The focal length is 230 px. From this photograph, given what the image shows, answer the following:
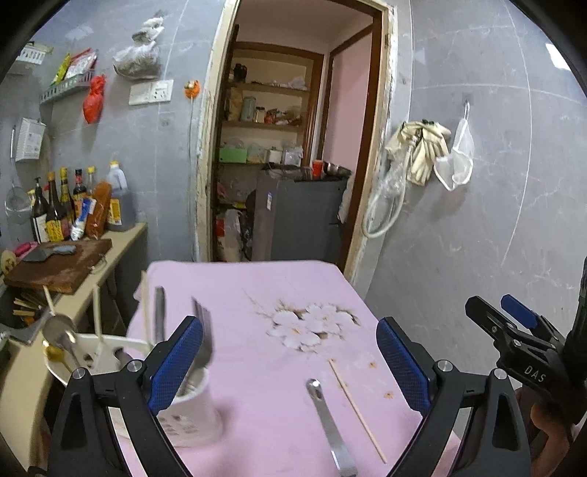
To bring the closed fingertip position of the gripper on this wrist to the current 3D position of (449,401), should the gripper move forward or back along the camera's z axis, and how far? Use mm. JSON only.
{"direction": "back", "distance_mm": 84}

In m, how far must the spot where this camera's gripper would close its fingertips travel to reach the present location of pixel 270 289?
0.365

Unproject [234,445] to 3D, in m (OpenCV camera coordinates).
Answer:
(-0.066, 0.224, 0.190)

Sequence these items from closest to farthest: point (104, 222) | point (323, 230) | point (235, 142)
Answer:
point (104, 222) → point (323, 230) → point (235, 142)

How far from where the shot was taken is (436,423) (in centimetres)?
4.0

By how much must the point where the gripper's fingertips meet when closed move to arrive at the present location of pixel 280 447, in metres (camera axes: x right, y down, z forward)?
(-0.011, 0.192, 0.065)

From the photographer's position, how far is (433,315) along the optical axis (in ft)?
2.355

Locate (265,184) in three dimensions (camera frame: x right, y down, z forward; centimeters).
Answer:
(-15.8, -45.5, 138.5)

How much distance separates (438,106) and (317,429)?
1043 mm

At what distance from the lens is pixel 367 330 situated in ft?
1.335

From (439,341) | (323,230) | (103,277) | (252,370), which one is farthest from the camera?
(323,230)

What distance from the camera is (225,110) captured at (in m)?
1.608

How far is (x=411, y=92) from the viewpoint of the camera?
708mm

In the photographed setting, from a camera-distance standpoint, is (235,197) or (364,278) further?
(235,197)

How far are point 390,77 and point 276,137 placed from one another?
1422mm

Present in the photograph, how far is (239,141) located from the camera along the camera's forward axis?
1.857 metres

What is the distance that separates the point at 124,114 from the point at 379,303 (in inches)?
54.84

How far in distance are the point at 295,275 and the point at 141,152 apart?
2.261ft

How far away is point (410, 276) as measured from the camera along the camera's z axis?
854 mm

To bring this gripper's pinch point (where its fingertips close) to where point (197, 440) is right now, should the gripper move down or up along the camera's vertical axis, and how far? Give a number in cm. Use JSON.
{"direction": "down", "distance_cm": 17.4}

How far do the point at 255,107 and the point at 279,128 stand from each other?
0.314 meters

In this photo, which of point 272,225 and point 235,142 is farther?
point 235,142

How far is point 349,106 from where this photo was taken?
4.262 ft

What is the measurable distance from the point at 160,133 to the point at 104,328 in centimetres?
77.3

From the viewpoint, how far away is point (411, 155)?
2.292 feet

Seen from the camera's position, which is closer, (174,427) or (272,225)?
(174,427)

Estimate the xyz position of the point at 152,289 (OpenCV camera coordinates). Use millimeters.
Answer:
(-289, 70, 411)
